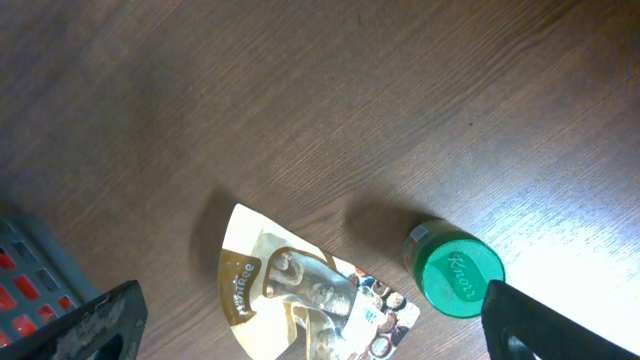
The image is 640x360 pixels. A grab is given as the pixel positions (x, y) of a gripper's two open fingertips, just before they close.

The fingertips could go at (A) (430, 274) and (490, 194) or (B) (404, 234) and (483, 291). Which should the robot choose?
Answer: B

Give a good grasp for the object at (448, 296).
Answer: [[411, 295], [485, 229]]

